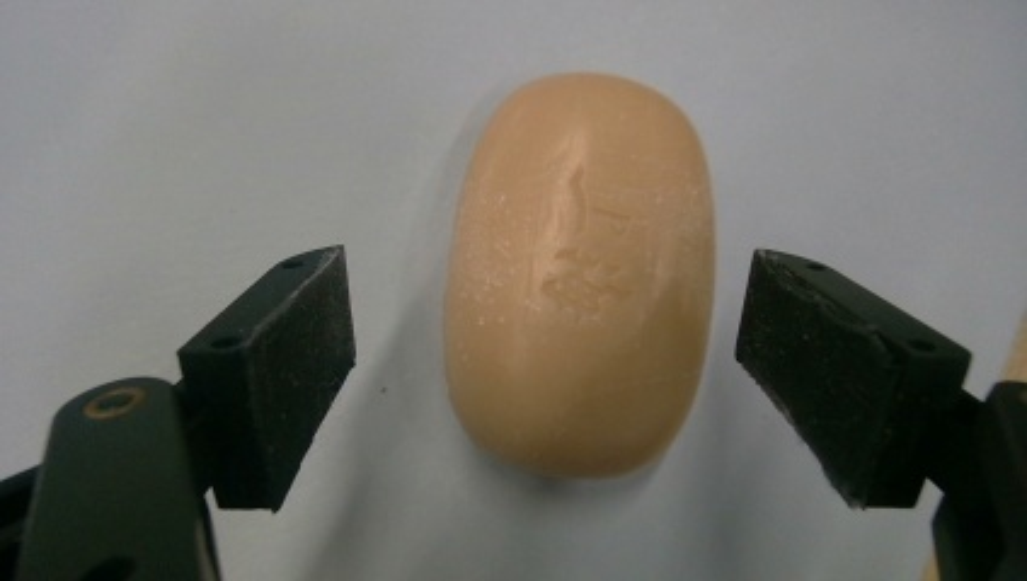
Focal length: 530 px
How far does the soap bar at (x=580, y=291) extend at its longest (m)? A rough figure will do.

Probably 0.08 m.

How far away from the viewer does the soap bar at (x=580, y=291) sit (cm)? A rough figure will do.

The soap bar at (x=580, y=291) sits about 10 cm away.

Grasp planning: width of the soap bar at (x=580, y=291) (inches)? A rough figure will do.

My estimate is 2 in.

